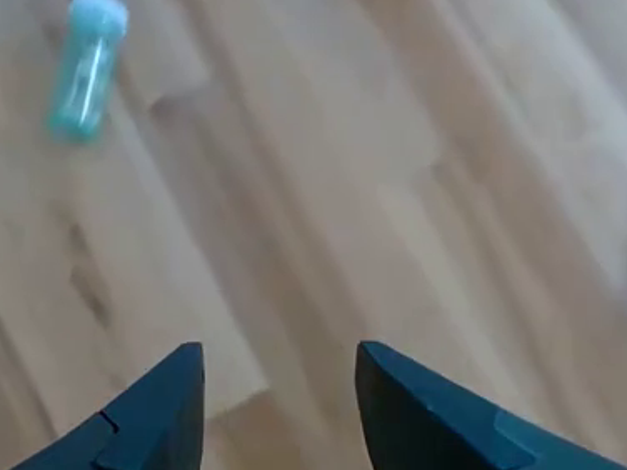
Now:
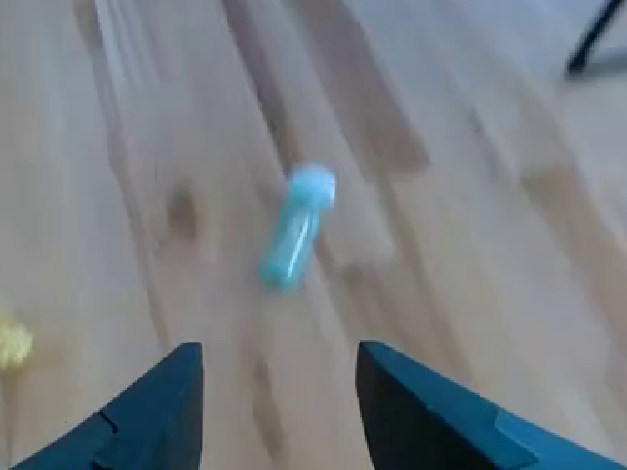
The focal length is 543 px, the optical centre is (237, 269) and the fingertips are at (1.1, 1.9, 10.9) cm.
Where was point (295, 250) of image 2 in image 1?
[91, 91]
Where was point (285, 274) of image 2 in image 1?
[83, 120]
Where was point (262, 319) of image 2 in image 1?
[67, 176]
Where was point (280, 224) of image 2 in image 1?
[72, 65]
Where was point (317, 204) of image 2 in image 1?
[108, 30]
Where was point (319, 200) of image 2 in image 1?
[109, 26]
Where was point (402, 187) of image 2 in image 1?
out of view
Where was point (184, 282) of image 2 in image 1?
out of view
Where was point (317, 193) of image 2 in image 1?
[106, 17]
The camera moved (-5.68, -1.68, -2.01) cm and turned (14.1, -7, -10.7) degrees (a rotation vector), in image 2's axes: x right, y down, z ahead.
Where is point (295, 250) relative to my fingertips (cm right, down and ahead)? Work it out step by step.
In image 1: (91, 91)
Lens distortion: small
With the camera's turn undone = (91, 91) rotated by (-14.1, 7, 10.7) degrees = (187, 216)
Parallax in x = 187 - 295 = -108 px
Pixels from centre = 187 - 237 = -50 px
Depth = (focal length * move right - pixels from centre * move ahead) / parallax = (543 * (-5.68) - (-50) * (-2.01)) / (-108) = (-3084.24 - 100.5) / (-108) = -3184.74 / (-108) = 29.5 cm
Right of the camera = (x - centre x) * depth / focal length = (295 - 237) * 29.5 / 543 = 3.2 cm
Down from the camera = (y - centre y) * depth / focal length = (250 - 269) * 29.5 / 543 = -1.0 cm
Offset = (right, down, depth) - fingertips = (3.2, -1.0, 29.5) - (1.1, 1.9, 10.9) = (2.1, -2.9, 18.6) cm
Between the fingers? no
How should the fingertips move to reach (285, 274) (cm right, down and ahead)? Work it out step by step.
In image 1: (83, 120)
Lens distortion: small
With the camera's turn undone = (83, 120) rotated by (-14.1, 7, 10.7) degrees = (173, 240)
Parallax in x = 173 - 285 = -112 px
Pixels from centre = 173 - 237 = -64 px
Depth = (focal length * move right - pixels from centre * move ahead) / parallax = (543 * (-5.68) - (-64) * (-2.01)) / (-112) = (-3084.24 - 128.64) / (-112) = -3212.88 / (-112) = 28.7 cm
Right of the camera = (x - centre x) * depth / focal length = (285 - 237) * 28.7 / 543 = 2.5 cm
Down from the camera = (y - centre y) * depth / focal length = (274 - 269) * 28.7 / 543 = 0.3 cm
Offset = (right, down, depth) - fingertips = (2.5, 0.3, 28.7) - (1.1, 1.9, 10.9) = (1.4, -1.6, 17.8) cm
Between the fingers? no
